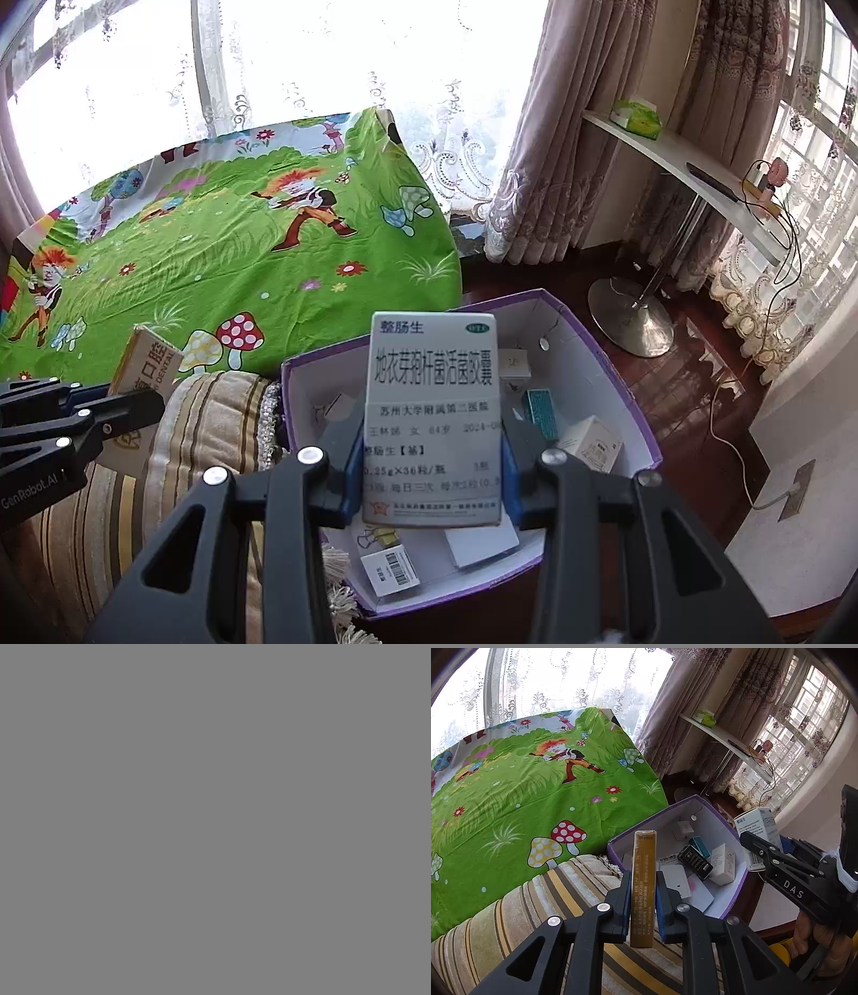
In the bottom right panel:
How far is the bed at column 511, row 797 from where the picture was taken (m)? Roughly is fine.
about 0.27 m
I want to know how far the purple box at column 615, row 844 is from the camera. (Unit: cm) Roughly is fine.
about 29 cm
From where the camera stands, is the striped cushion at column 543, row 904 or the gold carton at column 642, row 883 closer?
the gold carton
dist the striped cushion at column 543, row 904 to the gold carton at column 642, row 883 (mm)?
about 119 mm
